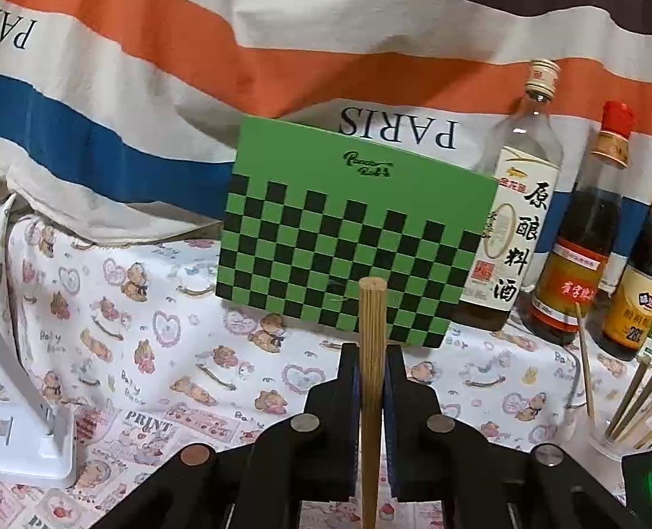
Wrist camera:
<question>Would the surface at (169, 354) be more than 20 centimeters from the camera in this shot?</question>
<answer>yes</answer>
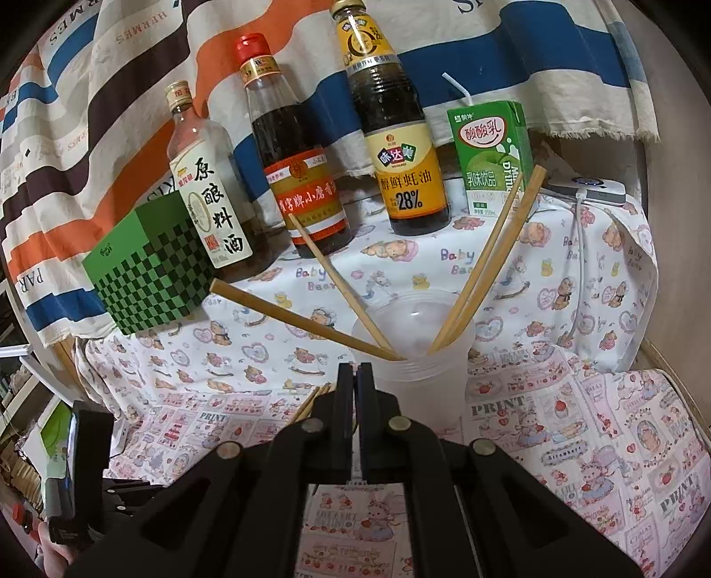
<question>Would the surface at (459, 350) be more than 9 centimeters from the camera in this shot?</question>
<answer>yes</answer>
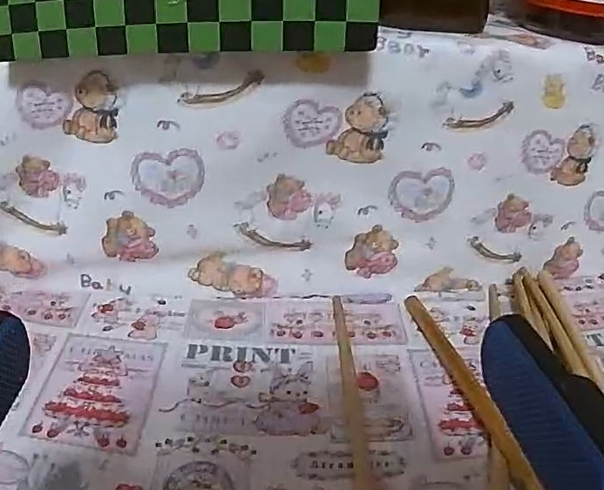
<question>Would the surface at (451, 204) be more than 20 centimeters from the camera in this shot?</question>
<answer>yes</answer>
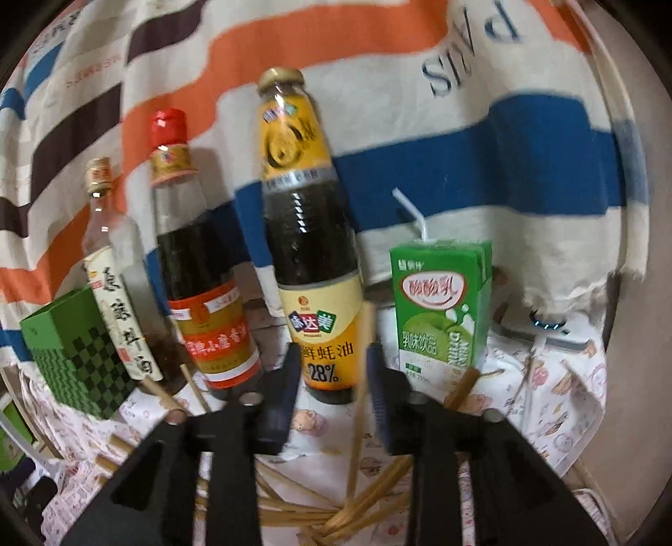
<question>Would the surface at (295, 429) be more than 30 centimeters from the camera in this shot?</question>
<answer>no</answer>
